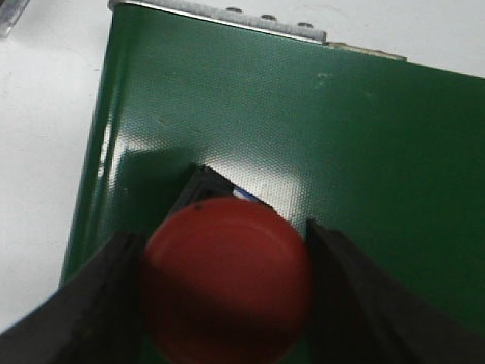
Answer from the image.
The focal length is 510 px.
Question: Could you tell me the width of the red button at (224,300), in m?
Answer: Somewhere near 0.040 metres.

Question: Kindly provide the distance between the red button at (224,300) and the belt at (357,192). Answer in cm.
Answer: Estimated: 9.6 centimetres.

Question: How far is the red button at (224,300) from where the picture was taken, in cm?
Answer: Its depth is about 11.1 centimetres.

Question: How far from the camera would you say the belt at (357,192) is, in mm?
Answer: About 191 millimetres from the camera.

